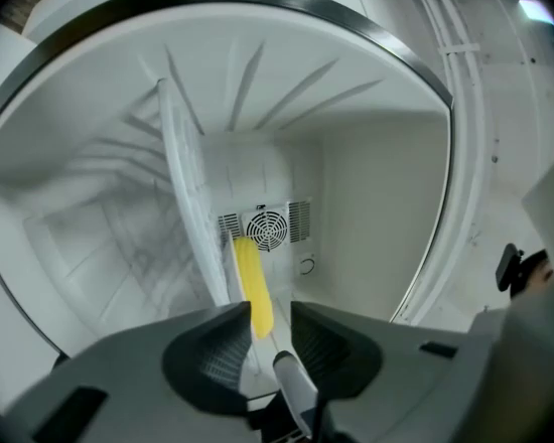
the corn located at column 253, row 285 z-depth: 177 mm
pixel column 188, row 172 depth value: 90 mm
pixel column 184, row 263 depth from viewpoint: 257 mm
